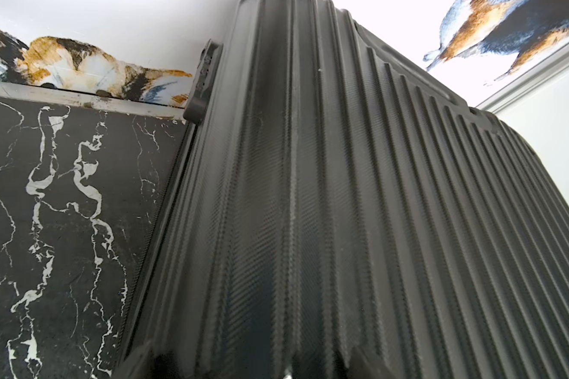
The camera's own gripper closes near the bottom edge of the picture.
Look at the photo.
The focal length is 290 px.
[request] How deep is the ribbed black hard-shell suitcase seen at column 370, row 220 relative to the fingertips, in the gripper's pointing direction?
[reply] 58 mm
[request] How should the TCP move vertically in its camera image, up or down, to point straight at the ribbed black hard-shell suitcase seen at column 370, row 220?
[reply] up
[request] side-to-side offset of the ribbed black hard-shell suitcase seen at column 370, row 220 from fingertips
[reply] 55 mm right
